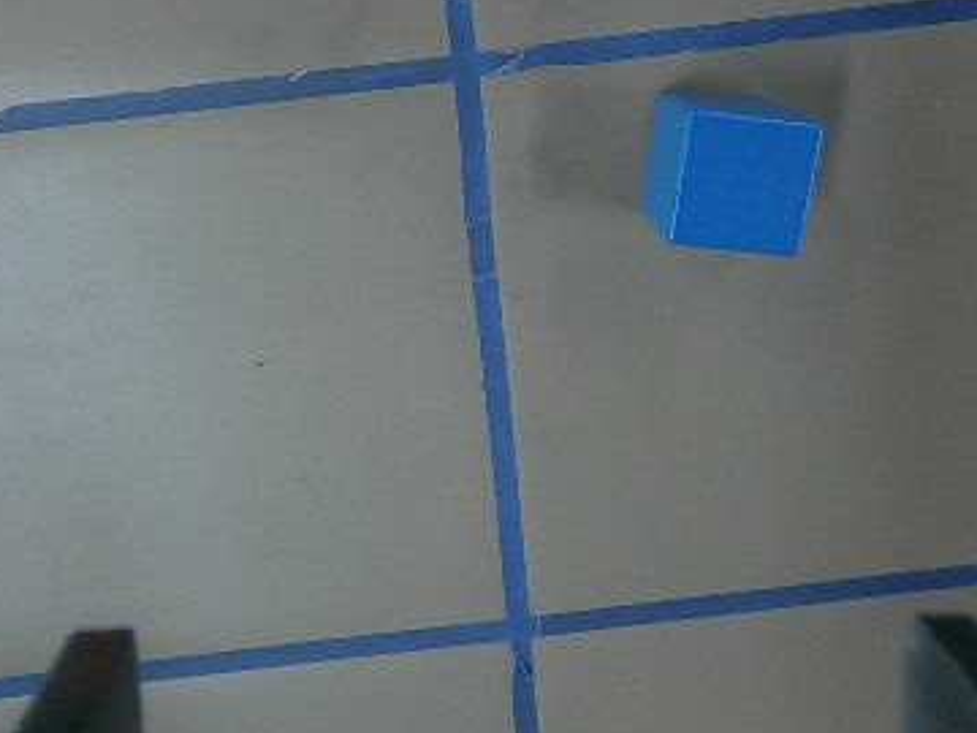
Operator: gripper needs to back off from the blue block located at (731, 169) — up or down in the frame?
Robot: down
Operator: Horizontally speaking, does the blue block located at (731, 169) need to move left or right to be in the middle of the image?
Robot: left
